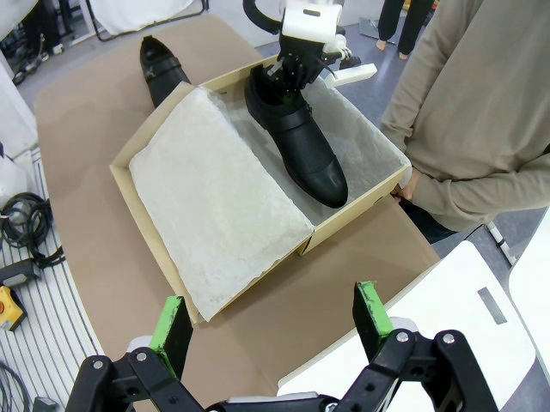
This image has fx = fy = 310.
Please compare the point at <45, 71> and the point at <315, 132> and say which is nearer to the camera.
the point at <315, 132>
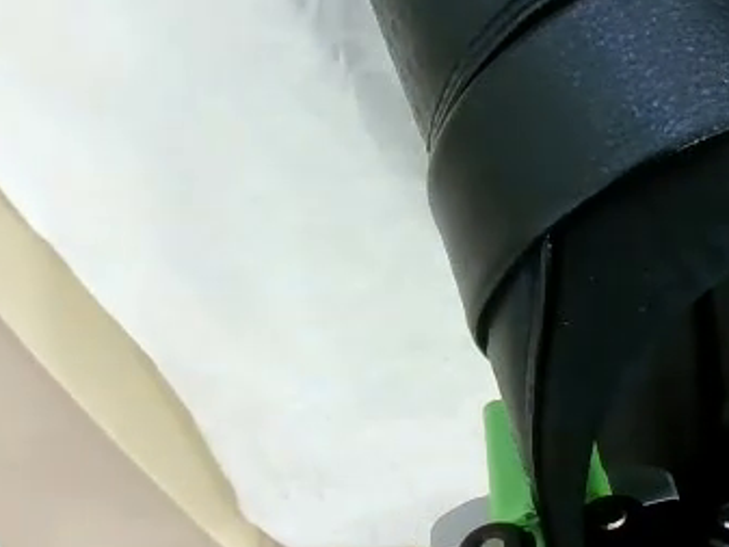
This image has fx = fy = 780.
Please compare the shoe located at <617, 31> and the white tissue located at <184, 139> and say which is nearer to the camera.
the shoe
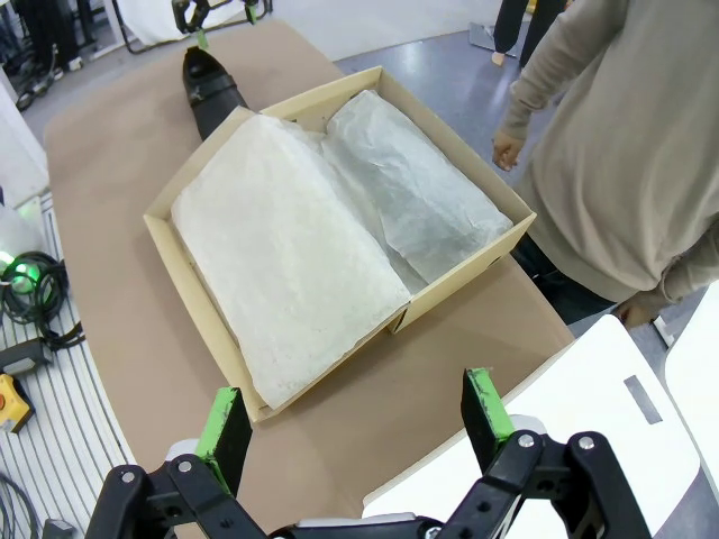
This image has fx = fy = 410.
Please compare the point at <82, 375> and the point at <280, 332> and say which is nearer to the camera.
the point at <280, 332>
